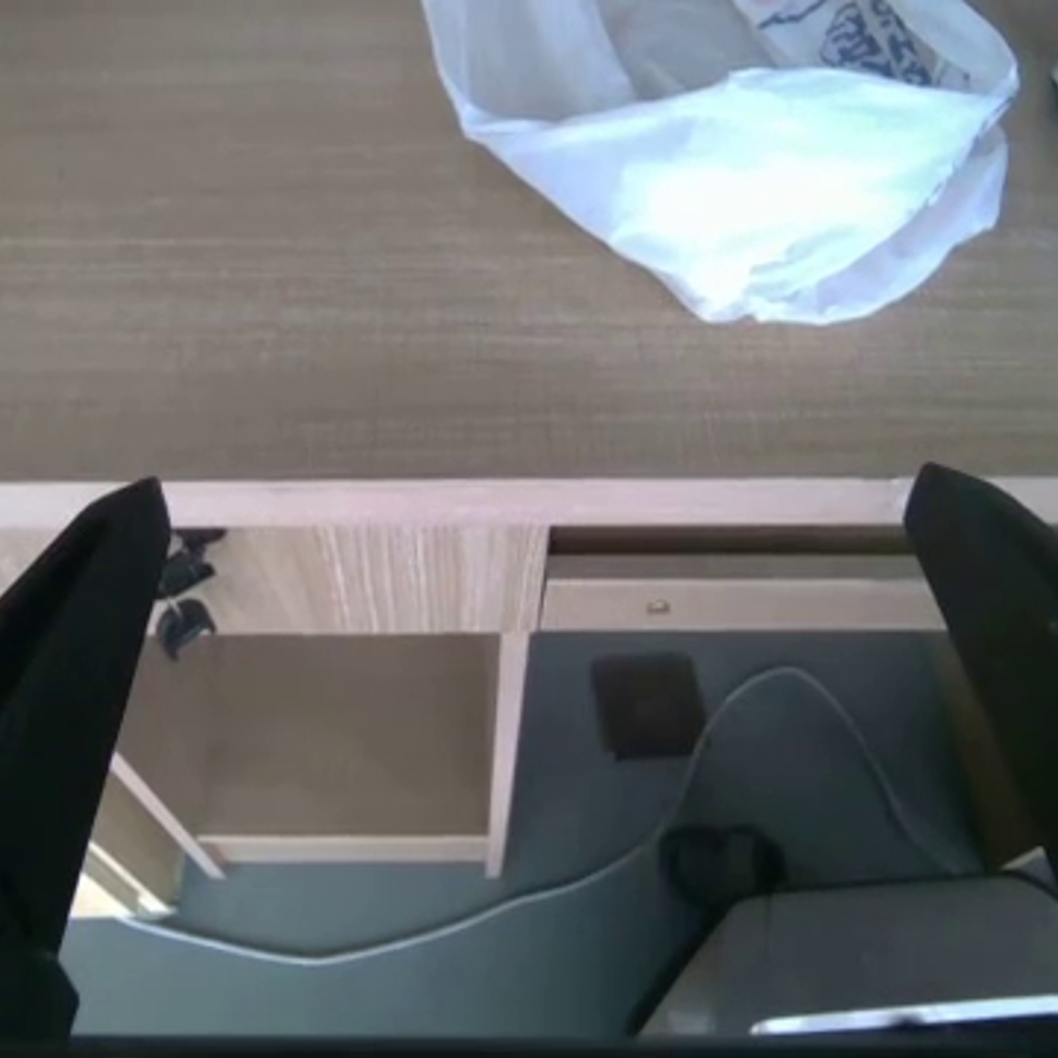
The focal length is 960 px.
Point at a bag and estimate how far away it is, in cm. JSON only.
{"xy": [759, 136], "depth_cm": 34.5}
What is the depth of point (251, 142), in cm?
46.2
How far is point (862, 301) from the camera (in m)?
0.37
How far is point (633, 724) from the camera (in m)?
1.04
